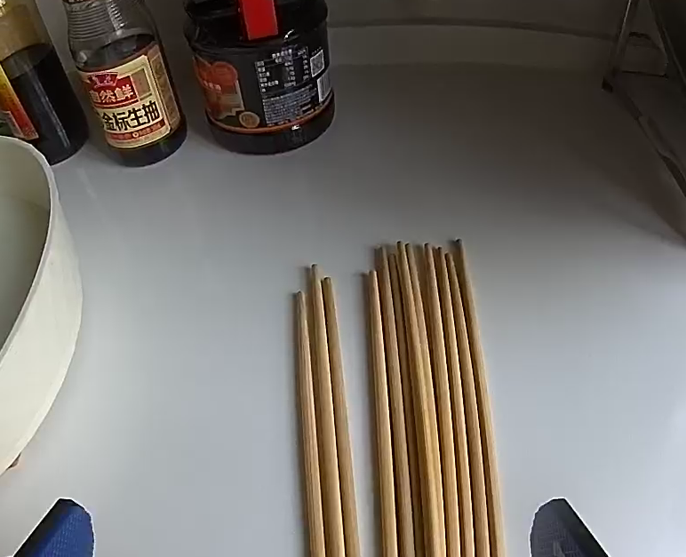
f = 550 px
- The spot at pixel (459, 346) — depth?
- 30.3 centimetres.
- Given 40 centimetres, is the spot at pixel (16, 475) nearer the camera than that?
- Yes.
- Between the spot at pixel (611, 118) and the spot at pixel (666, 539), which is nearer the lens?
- The spot at pixel (666, 539).
